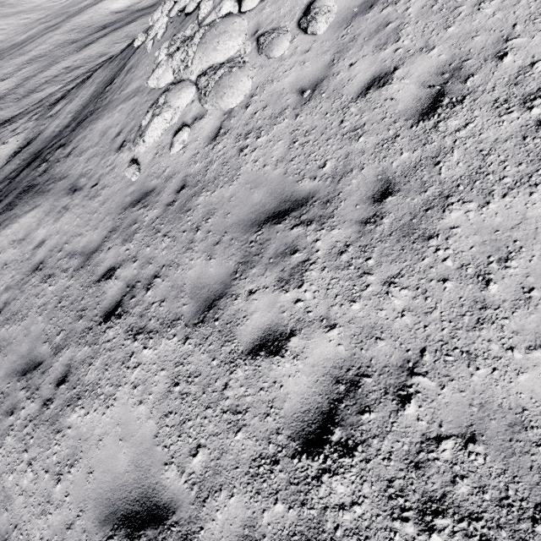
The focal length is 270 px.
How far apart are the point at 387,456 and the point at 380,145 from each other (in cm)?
365

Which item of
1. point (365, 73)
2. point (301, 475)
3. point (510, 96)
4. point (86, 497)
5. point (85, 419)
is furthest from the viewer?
point (365, 73)

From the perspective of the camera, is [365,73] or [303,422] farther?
[365,73]

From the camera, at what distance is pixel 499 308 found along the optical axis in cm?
243

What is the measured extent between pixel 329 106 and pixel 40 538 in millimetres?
7474

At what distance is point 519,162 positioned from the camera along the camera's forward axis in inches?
112

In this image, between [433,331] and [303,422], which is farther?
[303,422]

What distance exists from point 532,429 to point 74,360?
609 centimetres

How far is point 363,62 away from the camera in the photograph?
446 centimetres

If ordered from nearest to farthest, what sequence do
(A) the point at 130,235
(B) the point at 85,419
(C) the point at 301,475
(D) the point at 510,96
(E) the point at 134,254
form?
(C) the point at 301,475 → (D) the point at 510,96 → (B) the point at 85,419 → (E) the point at 134,254 → (A) the point at 130,235

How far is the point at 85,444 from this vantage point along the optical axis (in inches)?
152

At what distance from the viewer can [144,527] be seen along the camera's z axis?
9.91 feet

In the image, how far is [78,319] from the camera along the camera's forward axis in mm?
5316

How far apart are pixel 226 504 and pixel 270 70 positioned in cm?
719

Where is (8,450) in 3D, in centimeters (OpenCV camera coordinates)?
(-441, 302, 455)

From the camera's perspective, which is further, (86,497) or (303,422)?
(86,497)

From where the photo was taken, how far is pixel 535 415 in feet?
6.79

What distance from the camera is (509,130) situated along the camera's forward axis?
9.84ft

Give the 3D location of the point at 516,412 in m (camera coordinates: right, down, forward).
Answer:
(1.92, 1.12, 2.12)

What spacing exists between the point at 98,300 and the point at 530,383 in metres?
6.28

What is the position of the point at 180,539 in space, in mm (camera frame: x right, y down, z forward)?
(-934, 2793, 2807)

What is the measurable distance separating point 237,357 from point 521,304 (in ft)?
9.50

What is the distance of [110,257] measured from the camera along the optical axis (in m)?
5.82
